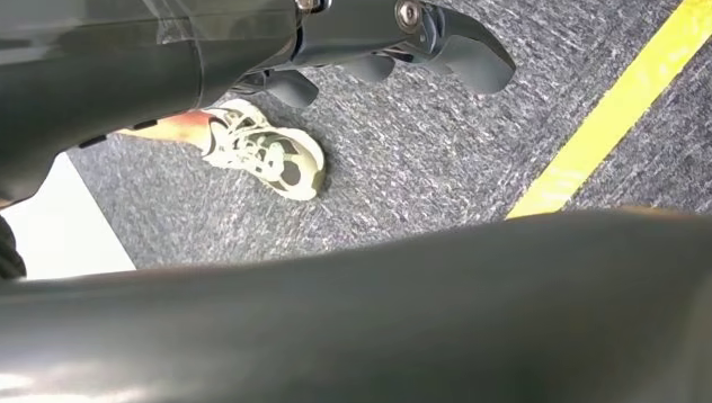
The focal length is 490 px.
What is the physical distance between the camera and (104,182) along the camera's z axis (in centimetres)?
129.5

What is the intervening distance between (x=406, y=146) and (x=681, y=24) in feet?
1.168

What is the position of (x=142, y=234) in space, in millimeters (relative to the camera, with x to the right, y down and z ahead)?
(-522, 82, 1194)

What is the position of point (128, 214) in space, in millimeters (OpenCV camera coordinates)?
(-569, 33, 1228)

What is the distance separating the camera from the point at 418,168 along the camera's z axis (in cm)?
70.9

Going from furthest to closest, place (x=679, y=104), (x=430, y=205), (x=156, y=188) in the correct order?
(x=156, y=188)
(x=430, y=205)
(x=679, y=104)

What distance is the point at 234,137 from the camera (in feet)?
2.748

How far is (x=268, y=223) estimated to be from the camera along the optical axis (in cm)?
91.5

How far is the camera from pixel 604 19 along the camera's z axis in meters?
0.550

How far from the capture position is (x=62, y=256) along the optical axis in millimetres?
1365

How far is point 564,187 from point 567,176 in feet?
0.045

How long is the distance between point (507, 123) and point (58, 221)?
135.1 cm

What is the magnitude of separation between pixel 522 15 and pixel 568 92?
0.115 m

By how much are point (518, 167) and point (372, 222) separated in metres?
0.245

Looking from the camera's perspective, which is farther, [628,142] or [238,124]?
[238,124]

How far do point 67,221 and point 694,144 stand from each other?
1535 mm

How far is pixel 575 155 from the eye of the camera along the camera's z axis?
57.2 centimetres

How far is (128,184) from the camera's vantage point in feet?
3.990

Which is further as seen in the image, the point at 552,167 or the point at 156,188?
the point at 156,188

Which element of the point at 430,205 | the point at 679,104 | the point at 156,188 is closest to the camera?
the point at 679,104

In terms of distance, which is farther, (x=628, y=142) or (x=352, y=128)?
(x=352, y=128)

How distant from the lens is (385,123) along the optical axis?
736mm

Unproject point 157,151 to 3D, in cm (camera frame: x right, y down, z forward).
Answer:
(-45.7, -11.5, 113.1)
